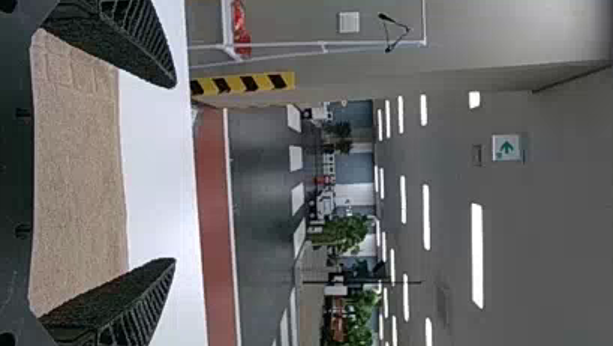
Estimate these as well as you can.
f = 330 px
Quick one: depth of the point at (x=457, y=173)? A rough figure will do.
455 centimetres

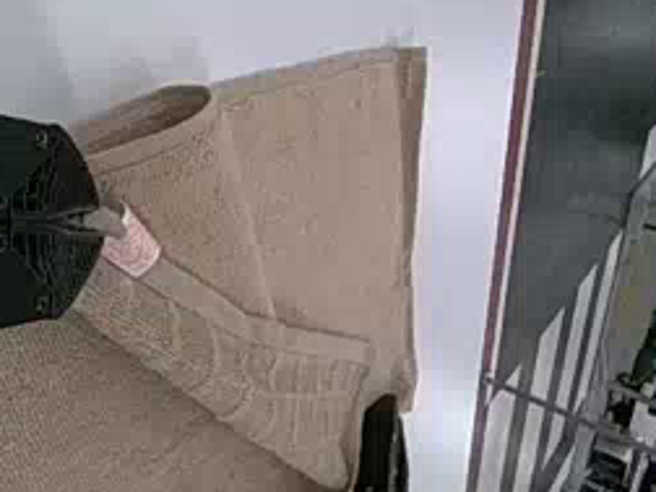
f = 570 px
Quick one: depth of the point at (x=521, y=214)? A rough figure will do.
344 centimetres

